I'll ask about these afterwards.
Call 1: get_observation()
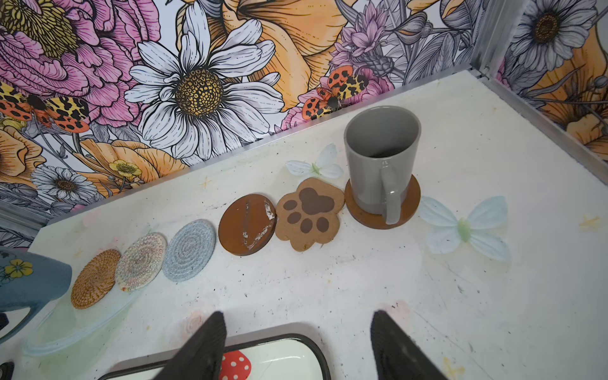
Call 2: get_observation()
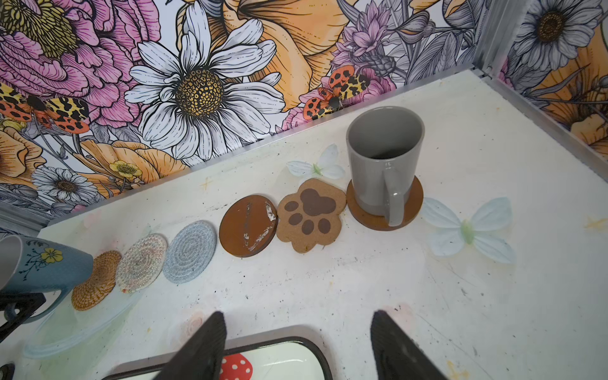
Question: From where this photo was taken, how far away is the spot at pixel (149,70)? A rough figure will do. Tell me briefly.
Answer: Depth: 38 cm.

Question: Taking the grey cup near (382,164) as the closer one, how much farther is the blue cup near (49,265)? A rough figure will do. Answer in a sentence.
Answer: I'd say 11 cm.

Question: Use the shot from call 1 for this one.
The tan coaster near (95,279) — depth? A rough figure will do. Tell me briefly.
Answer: 42 cm, roughly.

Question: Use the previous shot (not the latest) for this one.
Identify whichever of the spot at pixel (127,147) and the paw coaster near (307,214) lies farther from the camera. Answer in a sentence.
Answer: The more distant is the spot at pixel (127,147).

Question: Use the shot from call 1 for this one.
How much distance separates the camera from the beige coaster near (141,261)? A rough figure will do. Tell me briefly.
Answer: Maybe 41 cm.

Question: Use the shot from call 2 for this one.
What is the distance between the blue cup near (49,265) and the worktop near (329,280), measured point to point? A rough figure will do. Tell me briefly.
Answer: Approximately 43 cm.

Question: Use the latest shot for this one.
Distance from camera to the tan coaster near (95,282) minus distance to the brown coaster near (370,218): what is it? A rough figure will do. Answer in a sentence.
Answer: It's 11 cm farther away.

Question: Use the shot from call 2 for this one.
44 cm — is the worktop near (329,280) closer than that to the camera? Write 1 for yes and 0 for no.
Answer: 1

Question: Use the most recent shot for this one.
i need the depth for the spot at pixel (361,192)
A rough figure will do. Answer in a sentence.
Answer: The depth is 29 cm.

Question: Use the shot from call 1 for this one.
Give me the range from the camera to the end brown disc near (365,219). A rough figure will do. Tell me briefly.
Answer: About 32 cm.

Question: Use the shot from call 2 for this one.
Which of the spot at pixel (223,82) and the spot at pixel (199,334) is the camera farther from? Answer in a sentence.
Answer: The spot at pixel (223,82) sits farther back.

